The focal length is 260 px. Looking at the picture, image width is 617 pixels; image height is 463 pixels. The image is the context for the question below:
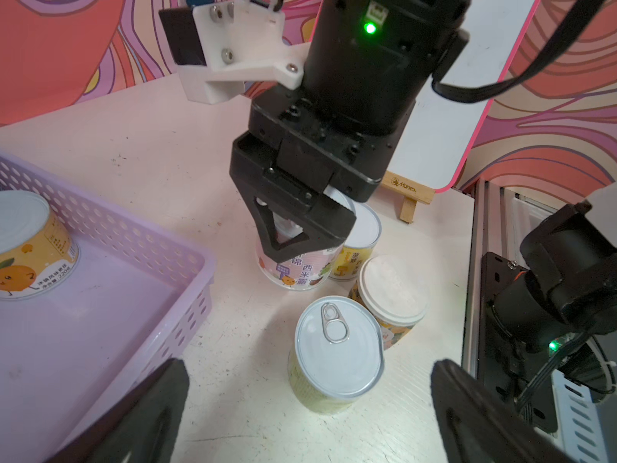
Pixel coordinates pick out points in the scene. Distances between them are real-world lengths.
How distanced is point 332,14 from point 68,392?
0.982 ft

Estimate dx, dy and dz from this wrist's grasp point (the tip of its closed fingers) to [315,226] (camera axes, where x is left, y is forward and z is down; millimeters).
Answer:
(-3, 28, -51)

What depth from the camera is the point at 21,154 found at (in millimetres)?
358

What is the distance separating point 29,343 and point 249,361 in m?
0.185

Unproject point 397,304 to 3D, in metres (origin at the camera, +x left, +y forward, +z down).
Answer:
(-0.075, 0.222, 0.058)

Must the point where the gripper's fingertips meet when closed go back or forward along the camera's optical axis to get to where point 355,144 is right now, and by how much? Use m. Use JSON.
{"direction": "forward", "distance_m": 0.025}

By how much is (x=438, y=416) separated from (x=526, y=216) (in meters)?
0.506

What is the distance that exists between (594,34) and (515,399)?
45.3 centimetres

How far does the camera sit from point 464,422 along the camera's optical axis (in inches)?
3.10

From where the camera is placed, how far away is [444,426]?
88 millimetres

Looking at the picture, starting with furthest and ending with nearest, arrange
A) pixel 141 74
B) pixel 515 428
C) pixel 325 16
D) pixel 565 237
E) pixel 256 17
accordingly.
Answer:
pixel 141 74 → pixel 565 237 → pixel 256 17 → pixel 325 16 → pixel 515 428

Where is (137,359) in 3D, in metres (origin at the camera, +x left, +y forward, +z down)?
(0.102, 0.156, 0.072)

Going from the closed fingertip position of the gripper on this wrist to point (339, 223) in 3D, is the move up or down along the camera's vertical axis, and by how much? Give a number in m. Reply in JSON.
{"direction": "up", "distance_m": 0.052}

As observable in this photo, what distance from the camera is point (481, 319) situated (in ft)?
1.000

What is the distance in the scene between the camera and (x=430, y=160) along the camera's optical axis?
36.0cm

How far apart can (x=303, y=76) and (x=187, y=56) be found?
0.075 m

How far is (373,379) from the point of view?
0.195m

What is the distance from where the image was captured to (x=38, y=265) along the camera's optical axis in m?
0.232

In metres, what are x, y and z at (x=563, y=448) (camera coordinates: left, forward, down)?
(-0.231, 0.238, 0.184)

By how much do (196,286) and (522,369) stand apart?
1.068ft

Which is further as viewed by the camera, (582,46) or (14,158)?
(582,46)

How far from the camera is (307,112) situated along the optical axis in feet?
0.404

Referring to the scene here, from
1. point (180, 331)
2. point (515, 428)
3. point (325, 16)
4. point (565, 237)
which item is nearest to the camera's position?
point (515, 428)

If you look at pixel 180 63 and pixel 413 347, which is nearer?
pixel 180 63

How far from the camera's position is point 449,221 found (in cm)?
41.8

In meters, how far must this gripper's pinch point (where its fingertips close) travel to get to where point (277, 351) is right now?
0.169

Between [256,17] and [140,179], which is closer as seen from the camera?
[256,17]
